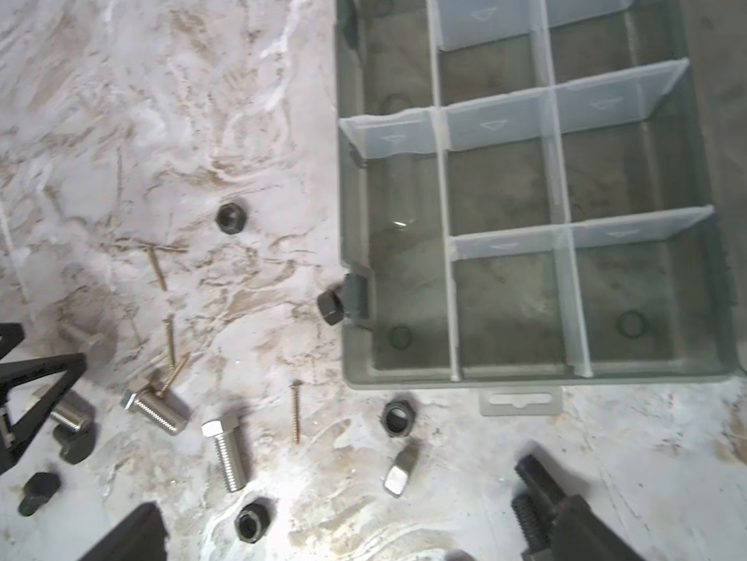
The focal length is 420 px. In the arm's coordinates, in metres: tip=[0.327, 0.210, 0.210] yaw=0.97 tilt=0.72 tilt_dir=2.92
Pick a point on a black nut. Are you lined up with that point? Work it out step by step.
Black nut: pixel (230, 217)
Spot straight below the gripper: (446, 424)
Gap right in the picture ≈ -0.164 m
Gap up in the picture ≈ 0.146 m
Picture right, in the arm's axes = (cos(yaw), sin(yaw)) = (cos(0.97), sin(0.97)) = (0.565, 0.825)
Picture up, in the arm's axes = (-sin(yaw), cos(yaw)) = (-0.825, 0.565)
Move = gap right × picture right + gap up × picture up = -0.164 × (0.565, 0.825) + 0.146 × (-0.825, 0.565) = (-0.213, -0.053) m
New position = tip + move = (0.327, 0.210) + (-0.213, -0.053) = (0.114, 0.157) m
Length of the move = √((-0.213)² + (-0.053)²) = 0.219 m
Lined up (within 0.02 m)? 0.219 ≥ 0.02, so no
